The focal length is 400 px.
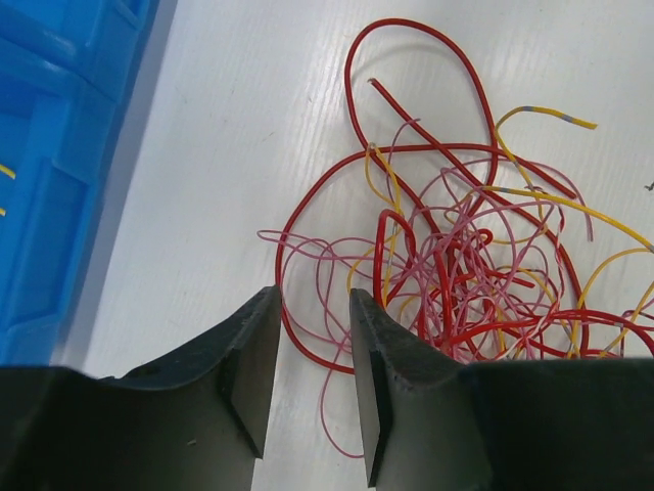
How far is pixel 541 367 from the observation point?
0.036 meters

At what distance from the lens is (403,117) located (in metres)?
0.218

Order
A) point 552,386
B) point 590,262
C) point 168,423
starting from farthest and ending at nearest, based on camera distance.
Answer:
point 590,262 > point 168,423 > point 552,386

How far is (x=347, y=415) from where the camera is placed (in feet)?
0.706

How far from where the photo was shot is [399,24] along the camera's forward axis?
225mm

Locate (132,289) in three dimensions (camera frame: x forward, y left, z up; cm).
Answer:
(22.0, 10.9, -2.1)

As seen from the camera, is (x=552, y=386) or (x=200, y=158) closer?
(x=552, y=386)

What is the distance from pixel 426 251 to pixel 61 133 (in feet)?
0.598

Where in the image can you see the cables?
[470,266]

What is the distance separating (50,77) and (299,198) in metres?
0.123

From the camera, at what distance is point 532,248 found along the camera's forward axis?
220 mm

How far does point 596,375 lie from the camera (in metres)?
0.034

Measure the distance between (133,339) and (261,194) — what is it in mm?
106

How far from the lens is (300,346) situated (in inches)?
8.40

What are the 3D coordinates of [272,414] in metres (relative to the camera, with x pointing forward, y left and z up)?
(0.216, 0.031, -0.088)

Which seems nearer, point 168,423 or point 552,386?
point 552,386

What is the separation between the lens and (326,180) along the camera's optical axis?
0.731 ft

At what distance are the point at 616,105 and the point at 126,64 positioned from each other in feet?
0.874
